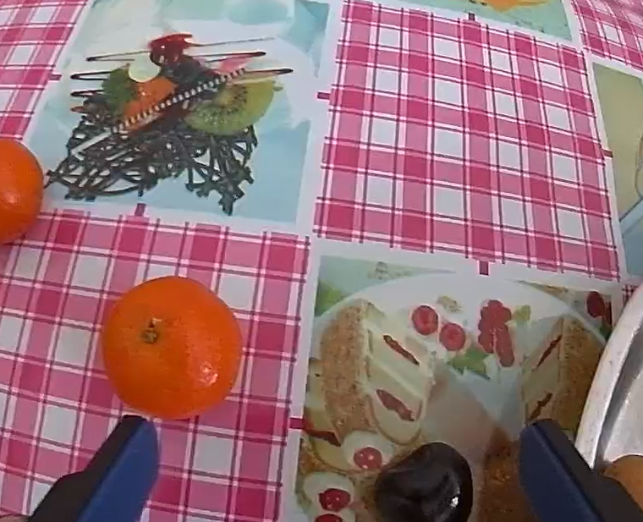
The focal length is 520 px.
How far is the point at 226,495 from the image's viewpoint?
5.72 inches

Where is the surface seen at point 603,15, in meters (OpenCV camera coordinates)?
(0.161, -0.143, 0.243)

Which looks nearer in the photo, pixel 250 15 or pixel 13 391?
pixel 13 391

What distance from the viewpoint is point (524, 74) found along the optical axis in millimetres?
217

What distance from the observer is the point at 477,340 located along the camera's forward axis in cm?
16.9

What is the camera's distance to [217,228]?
177mm

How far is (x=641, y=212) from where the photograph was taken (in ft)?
0.646

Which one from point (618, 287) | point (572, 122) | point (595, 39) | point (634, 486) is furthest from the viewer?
point (595, 39)

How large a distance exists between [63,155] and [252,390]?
0.117 m

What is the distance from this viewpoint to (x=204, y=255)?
173mm

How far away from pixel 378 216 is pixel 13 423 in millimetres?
147

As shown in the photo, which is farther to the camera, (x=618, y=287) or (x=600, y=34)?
(x=600, y=34)

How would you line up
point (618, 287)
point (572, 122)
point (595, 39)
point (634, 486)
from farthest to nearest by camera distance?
point (595, 39) → point (572, 122) → point (618, 287) → point (634, 486)

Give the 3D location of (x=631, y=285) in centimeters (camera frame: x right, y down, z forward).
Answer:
(12.5, 0.9, 18.3)

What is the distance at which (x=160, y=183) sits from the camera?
7.15 inches

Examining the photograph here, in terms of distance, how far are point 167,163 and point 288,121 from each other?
0.049 m

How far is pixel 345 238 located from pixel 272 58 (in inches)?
3.45

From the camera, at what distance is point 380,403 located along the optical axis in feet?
0.525

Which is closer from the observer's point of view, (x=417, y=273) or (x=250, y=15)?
(x=417, y=273)

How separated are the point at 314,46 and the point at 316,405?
0.484 ft

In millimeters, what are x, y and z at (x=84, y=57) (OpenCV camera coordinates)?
(-106, -91, 202)

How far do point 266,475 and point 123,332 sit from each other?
6.2cm

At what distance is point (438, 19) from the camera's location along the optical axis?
0.224 m
